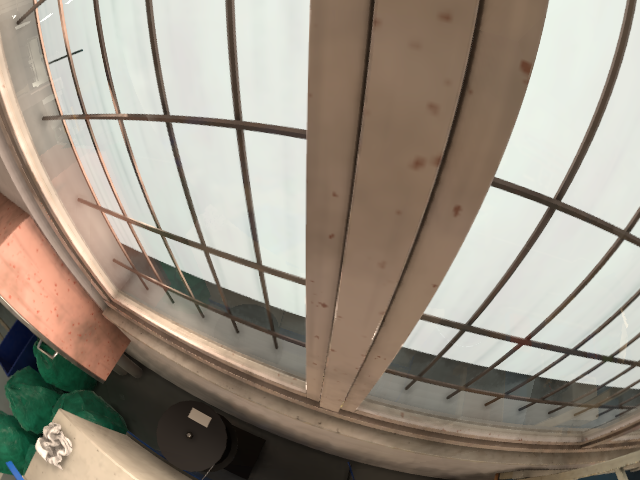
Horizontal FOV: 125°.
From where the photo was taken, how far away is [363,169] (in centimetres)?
17.9

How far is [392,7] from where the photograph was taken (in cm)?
10.7

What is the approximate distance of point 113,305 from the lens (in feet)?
2.633

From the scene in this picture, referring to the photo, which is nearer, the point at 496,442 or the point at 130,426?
the point at 496,442

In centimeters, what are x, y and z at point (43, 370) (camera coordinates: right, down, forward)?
(-178.5, 84.2, 115.3)

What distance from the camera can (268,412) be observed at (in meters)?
0.848

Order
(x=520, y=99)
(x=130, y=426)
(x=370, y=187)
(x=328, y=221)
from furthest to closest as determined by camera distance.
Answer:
(x=130, y=426) > (x=328, y=221) > (x=370, y=187) > (x=520, y=99)

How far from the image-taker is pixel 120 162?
1.699m

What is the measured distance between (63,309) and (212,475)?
1.396 meters

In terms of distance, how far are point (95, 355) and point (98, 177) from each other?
1.795 metres

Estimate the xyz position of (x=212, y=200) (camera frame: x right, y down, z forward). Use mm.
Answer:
(-627, -230, 1624)

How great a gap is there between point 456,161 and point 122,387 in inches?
94.98

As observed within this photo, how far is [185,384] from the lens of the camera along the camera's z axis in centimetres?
130.9

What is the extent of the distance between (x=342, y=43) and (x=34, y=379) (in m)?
2.411

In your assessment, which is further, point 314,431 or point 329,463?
point 329,463

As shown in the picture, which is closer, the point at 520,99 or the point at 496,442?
the point at 520,99

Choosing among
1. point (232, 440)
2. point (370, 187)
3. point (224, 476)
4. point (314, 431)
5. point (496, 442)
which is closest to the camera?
point (370, 187)

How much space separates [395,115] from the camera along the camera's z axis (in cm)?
14.7

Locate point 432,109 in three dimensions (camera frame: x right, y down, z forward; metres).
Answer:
(0.060, -0.069, 0.137)

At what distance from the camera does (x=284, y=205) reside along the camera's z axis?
1457 mm

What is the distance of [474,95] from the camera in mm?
131

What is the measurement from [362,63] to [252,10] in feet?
3.427

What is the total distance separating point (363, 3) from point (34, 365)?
2766 millimetres
